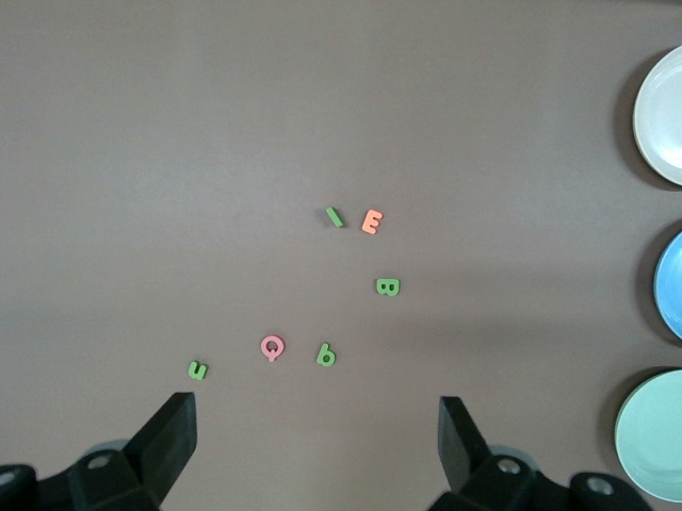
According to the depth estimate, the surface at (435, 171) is 590 millimetres from the camera.
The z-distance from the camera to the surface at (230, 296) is 612 millimetres.
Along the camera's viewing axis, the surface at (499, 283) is 601 millimetres out.
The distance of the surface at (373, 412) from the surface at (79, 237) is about 511 millimetres.
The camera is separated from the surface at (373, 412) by 621 millimetres.
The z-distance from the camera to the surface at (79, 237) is 609 millimetres.
